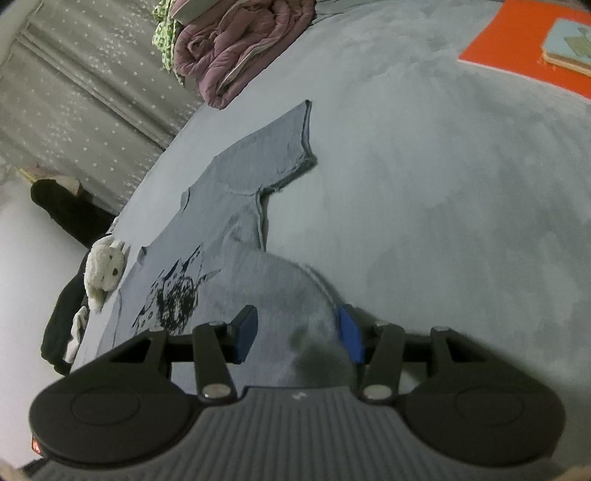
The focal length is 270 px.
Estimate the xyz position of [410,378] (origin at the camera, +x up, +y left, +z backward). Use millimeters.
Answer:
(-56, -47, -97)

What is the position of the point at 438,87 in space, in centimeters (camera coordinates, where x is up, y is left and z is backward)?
(13.1, -11.7, -17.9)

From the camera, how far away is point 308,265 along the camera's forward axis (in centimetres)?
19.0

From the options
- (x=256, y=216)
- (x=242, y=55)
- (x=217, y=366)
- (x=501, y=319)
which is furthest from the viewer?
(x=242, y=55)

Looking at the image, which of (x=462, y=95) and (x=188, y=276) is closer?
(x=462, y=95)

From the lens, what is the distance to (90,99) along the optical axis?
1579 mm

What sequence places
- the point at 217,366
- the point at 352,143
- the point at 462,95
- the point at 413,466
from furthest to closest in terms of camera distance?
the point at 352,143 > the point at 462,95 > the point at 217,366 > the point at 413,466

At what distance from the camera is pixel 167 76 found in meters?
1.774

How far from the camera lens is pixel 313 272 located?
7.21 inches

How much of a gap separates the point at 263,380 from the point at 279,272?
7.6 cm

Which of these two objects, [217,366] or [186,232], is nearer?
[217,366]

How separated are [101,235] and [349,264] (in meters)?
2.782

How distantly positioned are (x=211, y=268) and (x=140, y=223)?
632mm

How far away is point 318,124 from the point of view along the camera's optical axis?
11.09 inches

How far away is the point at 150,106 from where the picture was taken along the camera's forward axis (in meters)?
1.856

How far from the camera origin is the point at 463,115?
151mm

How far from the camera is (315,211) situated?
215mm

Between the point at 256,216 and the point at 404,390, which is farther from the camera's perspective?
the point at 256,216

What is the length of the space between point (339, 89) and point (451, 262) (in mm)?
260

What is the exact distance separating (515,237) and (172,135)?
2.510 meters

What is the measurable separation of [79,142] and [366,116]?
105.16 inches

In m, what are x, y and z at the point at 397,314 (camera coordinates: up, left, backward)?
(-0.035, -0.050, -0.130)

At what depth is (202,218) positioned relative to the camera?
0.368 meters
